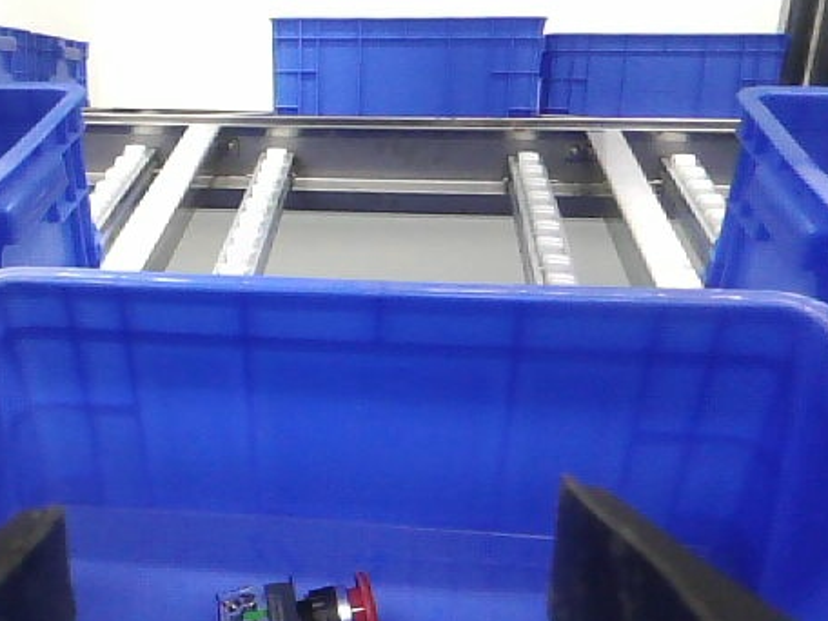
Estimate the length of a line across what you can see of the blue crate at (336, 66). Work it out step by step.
Physical size ≈ 39.0 cm
Edge pixels: (275, 67), (538, 67)
Size in pixels = 538 − 275 = 263 px
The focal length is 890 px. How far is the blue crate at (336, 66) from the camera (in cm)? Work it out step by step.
Depth = focal length × physical size ÷ size in pixels = 890 × 39.0 ÷ 263 = 132.0 cm
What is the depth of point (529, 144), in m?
1.016
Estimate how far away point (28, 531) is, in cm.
10.4
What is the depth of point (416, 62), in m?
1.327
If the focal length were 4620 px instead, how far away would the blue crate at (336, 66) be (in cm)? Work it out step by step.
Depth = focal length × physical size ÷ size in pixels = 4620 × 39.0 ÷ 263 = 685.1 cm
